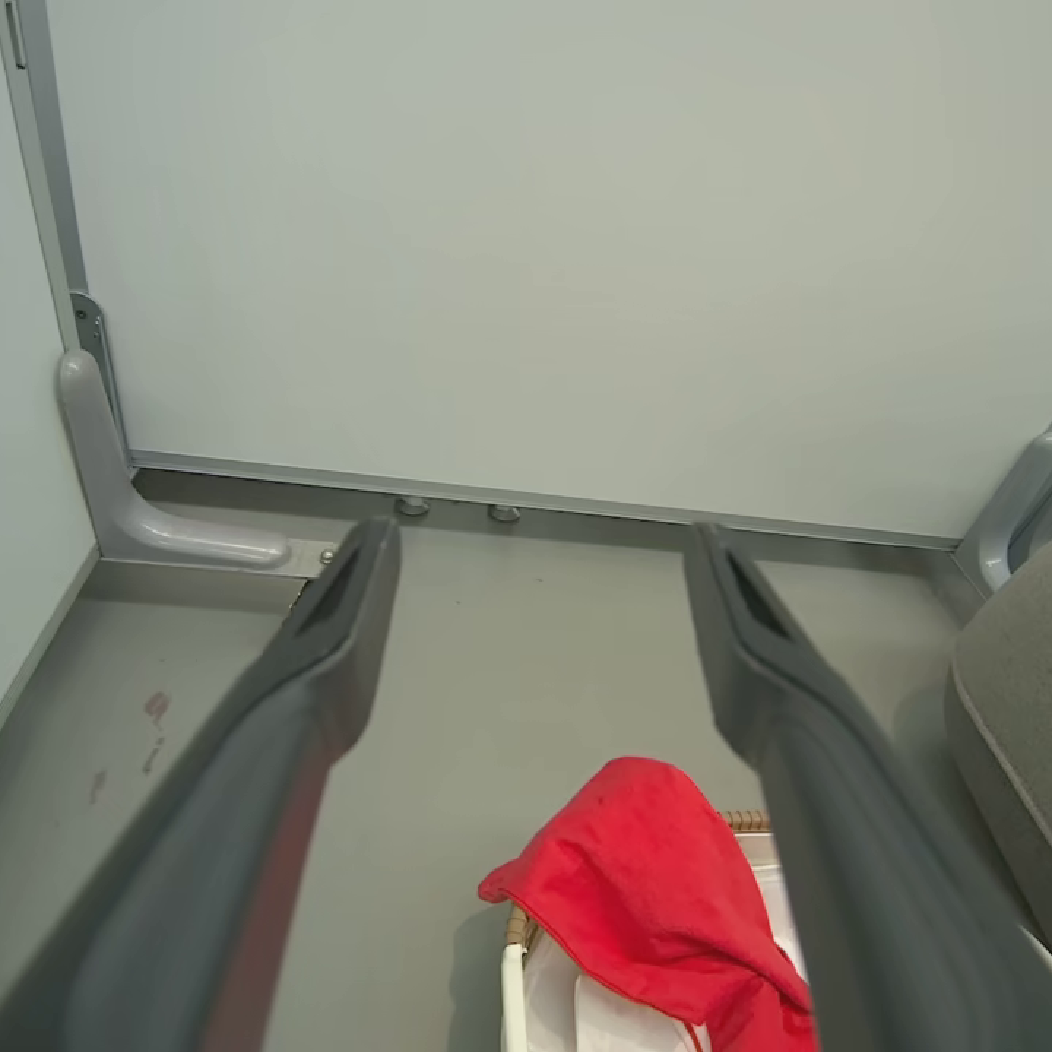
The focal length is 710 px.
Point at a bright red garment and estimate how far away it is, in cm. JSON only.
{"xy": [627, 878], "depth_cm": 37.7}
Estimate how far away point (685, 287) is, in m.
0.63
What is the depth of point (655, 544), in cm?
85.9
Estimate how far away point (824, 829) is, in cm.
6.8
